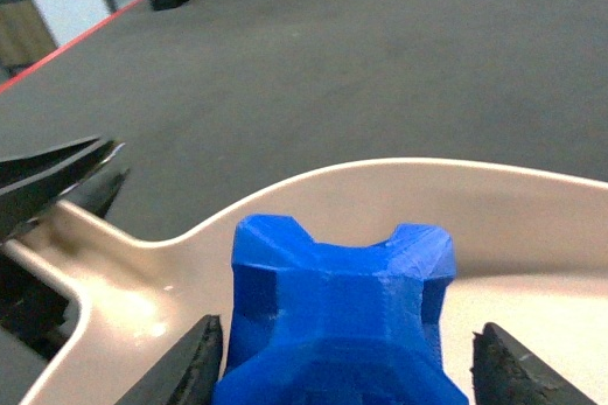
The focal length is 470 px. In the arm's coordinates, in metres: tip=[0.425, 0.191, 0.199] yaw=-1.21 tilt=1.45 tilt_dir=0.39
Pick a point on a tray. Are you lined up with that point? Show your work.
Tray: pixel (573, 257)
Where the gripper would land if lowered straight down: (344, 310)
Error right in the picture ≈ 0.086 m
Error up in the picture ≈ 0.070 m
Picture right, in the arm's axes = (cos(yaw), sin(yaw)) = (cos(-1.21), sin(-1.21)) = (0.353, -0.936)
Picture up, in the arm's axes = (-sin(yaw), cos(yaw)) = (0.936, 0.353)
Move = error right × picture right + error up × picture up = 0.086 × (0.353, -0.936) + 0.070 × (0.936, 0.353) = (0.096, -0.056) m
Target = tip + move = (0.425, 0.191) + (0.096, -0.056) = (0.521, 0.135) m
Distance to move = √(0.096² + (-0.056)²) = 0.111 m
Lined up (within 0.02 m)? 0.111 ≥ 0.02, so no
